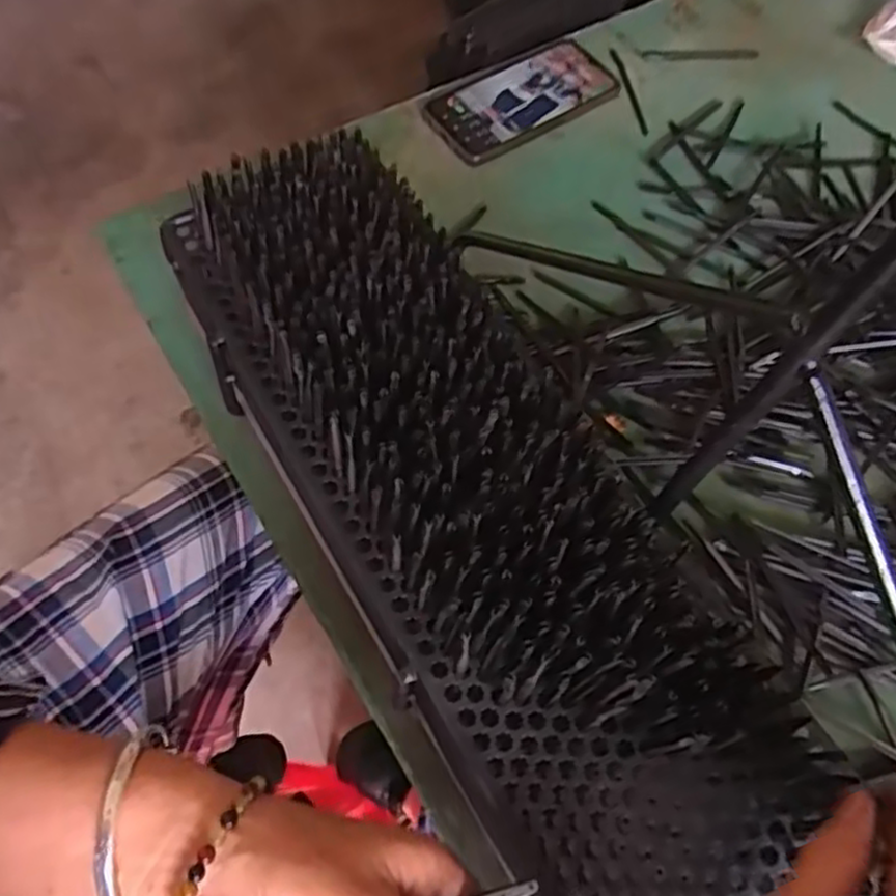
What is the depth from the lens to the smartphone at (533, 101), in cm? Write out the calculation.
Opposite edges: (442, 138), (597, 60)
Actual size across the view ≈ 14.5 cm
Apparent size = √((597 − 442)² + (138 − 60)²) = 174 px
Focal length ≈ 750 px
Depth = focal length × actual size ÷ apparent size = 750 × 14.5 ÷ 174 = 62.5 cm
